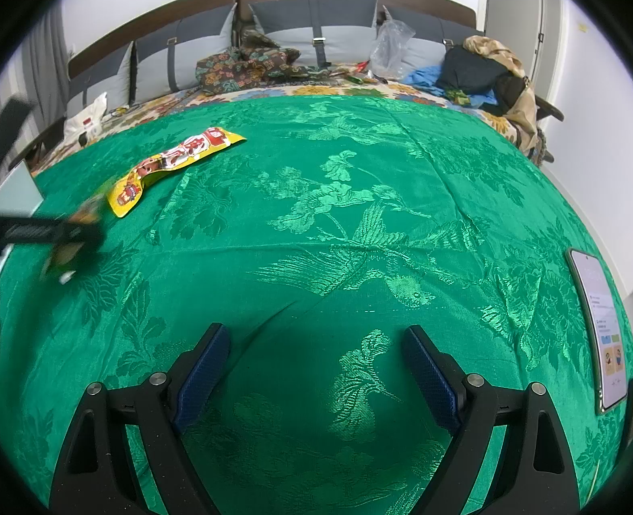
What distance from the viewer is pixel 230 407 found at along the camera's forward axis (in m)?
0.10

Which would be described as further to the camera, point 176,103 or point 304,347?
point 176,103

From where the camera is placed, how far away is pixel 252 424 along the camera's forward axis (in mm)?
94

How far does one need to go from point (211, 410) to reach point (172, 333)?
0.161ft

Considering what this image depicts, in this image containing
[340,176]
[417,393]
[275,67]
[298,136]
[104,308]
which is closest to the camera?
[417,393]

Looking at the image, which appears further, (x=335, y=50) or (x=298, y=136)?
(x=335, y=50)

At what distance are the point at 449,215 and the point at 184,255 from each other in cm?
20.3

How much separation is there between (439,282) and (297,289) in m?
0.09

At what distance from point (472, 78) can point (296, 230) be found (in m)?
1.12

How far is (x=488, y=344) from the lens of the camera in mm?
115

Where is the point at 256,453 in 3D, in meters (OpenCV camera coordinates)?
(-0.027, 0.087, 0.085)

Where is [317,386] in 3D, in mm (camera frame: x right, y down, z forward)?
(1, 60, 107)

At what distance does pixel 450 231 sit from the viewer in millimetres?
171

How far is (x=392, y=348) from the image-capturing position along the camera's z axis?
11.8 centimetres

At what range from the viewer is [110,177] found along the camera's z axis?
9.59 inches

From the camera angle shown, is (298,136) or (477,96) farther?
(477,96)

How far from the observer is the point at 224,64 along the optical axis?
0.75 m

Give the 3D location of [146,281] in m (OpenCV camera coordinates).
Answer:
(-0.116, 0.015, 0.142)

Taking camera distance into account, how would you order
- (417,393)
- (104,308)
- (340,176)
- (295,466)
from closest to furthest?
(295,466) → (417,393) → (104,308) → (340,176)

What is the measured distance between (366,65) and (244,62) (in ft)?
1.58

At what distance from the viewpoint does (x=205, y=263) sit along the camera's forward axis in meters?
0.15

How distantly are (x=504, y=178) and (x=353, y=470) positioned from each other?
0.33 meters

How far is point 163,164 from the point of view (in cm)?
20.9
